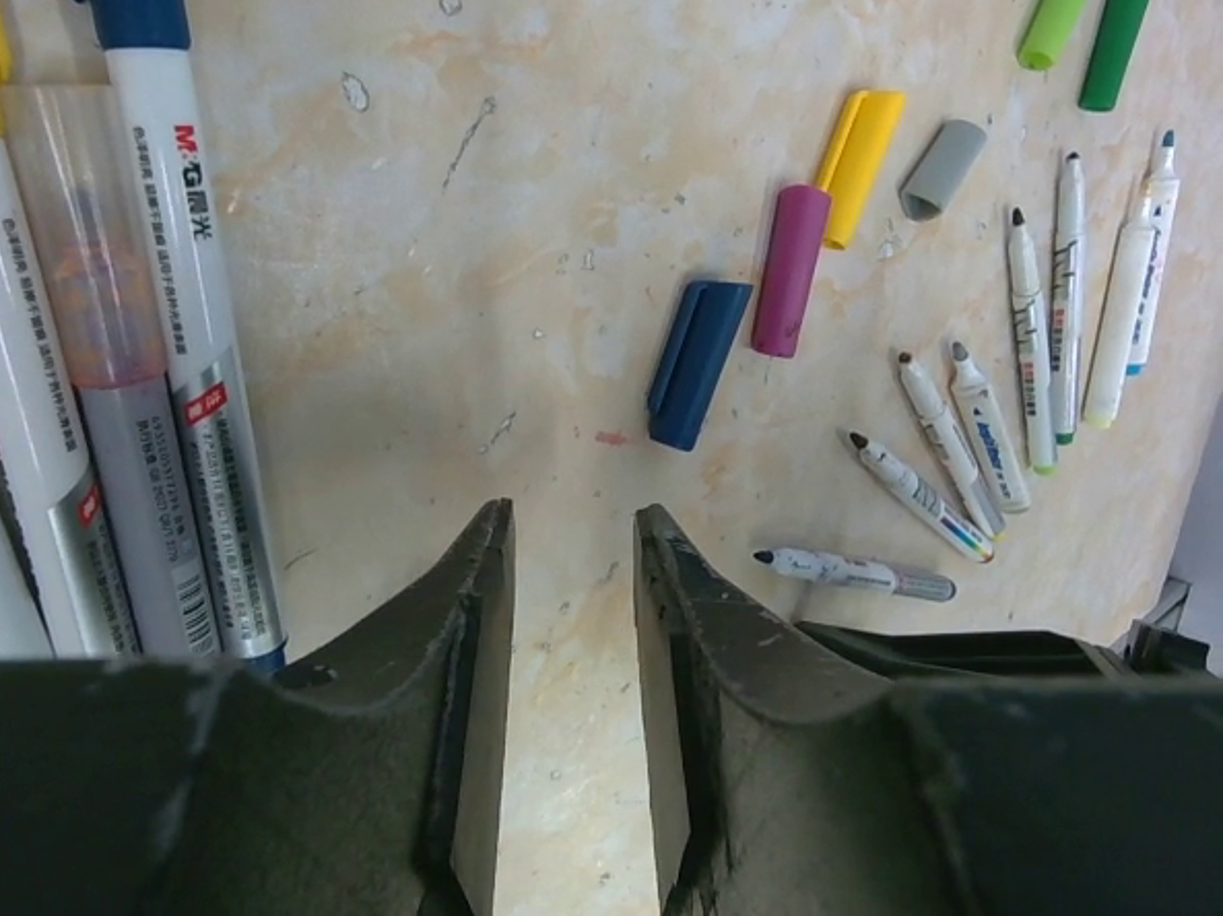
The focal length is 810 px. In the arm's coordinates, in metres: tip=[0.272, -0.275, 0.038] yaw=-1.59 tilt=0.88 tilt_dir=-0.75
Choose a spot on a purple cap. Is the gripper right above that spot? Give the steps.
Purple cap: at (803, 205)
Spot straight below the gripper: (500, 488)
Error right in the image ≈ 0.081 m
Error up in the image ≈ 0.057 m
Image right, in the arm's axes = (cos(yaw), sin(yaw)) = (cos(-1.59), sin(-1.59)) = (-0.019, -1.000)
Image up, in the arm's axes = (-sin(yaw), cos(yaw)) = (1.000, -0.019)
Move = error right · image right + error up · image up = 0.081 · (-0.019, -1.000) + 0.057 · (1.000, -0.019) = (0.055, -0.082) m
New position = tip + move = (0.272, -0.275) + (0.055, -0.082) = (0.327, -0.357) m
Length of the move = √(0.055² + (-0.082)²) = 0.099 m
Lined up (within 0.02 m)? 0.099 ≥ 0.02, so no
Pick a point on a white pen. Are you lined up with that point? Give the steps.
White pen: at (941, 430)
Spot straight below the gripper: (500, 488)
Error right in the image ≈ 0.174 m
Error up in the image ≈ -0.018 m (as if seen from straight overhead; perspective puts the point's pixel above the landing spot)
Image right, in the arm's axes = (cos(yaw), sin(yaw)) = (cos(-1.59), sin(-1.59)) = (-0.019, -1.000)
Image up, in the arm's axes = (-sin(yaw), cos(yaw)) = (1.000, -0.019)
Move = error right · image right + error up · image up = 0.174 · (-0.019, -1.000) + (-0.018) · (1.000, -0.019) = (-0.021, -0.174) m
New position = tip + move = (0.272, -0.275) + (-0.021, -0.174) = (0.251, -0.449) m
Length of the move = √((-0.021)² + (-0.174)²) = 0.175 m
Lined up (within 0.02 m)? 0.175 ≥ 0.02, so no
